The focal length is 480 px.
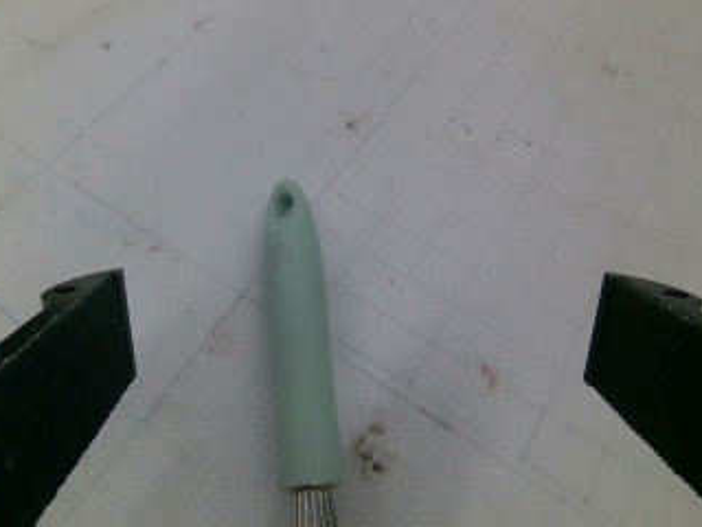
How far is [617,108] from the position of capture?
0.852 ft

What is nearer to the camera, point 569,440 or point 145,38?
point 569,440

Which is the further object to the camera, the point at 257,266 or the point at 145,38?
the point at 145,38

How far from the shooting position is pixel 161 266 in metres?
0.209

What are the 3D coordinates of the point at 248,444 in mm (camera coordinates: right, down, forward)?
(-39, 69, 178)

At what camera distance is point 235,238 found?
217 mm

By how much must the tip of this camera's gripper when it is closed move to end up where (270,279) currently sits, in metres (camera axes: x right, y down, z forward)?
(-0.033, -0.001, 0.077)

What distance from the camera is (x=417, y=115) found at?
254mm

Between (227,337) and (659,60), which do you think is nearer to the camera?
(227,337)

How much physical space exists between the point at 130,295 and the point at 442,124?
0.175 m

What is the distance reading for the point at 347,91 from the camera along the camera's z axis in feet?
0.852

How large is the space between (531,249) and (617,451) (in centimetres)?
8.6

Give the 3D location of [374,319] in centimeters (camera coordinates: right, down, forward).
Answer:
(0.9, 2.4, 20.2)

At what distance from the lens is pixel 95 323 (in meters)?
0.076

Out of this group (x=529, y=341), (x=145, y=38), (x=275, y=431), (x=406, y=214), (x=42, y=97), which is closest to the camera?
(x=275, y=431)

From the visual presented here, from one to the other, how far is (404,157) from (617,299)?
161 millimetres

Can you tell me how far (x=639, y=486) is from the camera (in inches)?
7.04

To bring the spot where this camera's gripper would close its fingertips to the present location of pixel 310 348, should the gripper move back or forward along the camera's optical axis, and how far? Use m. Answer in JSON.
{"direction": "forward", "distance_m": 0.063}

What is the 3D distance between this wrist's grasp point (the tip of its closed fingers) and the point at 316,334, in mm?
71

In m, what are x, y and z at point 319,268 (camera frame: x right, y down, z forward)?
(-0.014, 0.002, 0.195)

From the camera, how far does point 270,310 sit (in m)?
0.188

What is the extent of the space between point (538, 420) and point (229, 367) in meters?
0.122

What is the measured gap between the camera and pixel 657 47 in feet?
0.923

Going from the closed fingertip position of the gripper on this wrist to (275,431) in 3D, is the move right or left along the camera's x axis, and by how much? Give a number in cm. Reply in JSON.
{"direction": "left", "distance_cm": 2.9}

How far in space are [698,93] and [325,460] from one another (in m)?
0.269

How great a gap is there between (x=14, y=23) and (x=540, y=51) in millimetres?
317

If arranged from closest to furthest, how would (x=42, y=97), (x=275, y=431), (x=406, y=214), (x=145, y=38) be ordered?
(x=275, y=431), (x=406, y=214), (x=42, y=97), (x=145, y=38)
